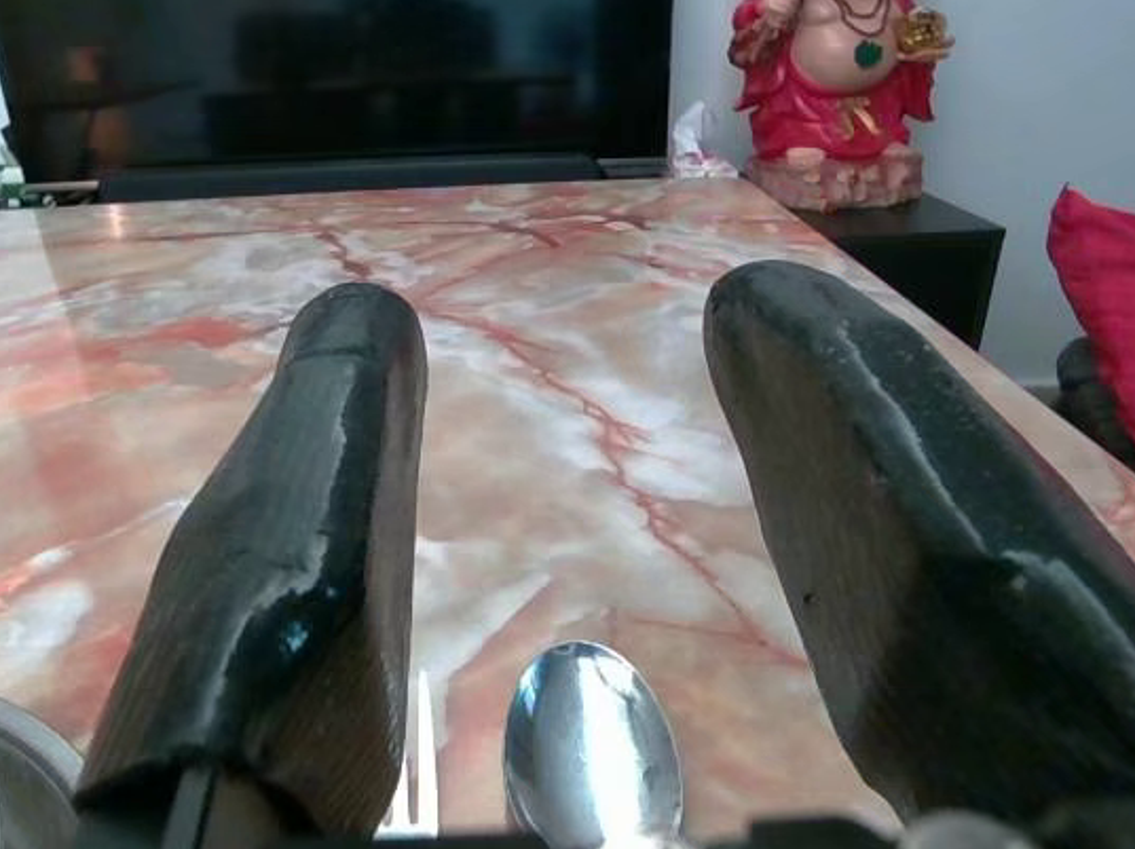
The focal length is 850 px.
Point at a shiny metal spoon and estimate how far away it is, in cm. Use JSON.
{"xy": [588, 742], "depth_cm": 19.5}
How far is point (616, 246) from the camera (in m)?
0.634
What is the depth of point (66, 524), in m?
0.323
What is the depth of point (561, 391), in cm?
40.5
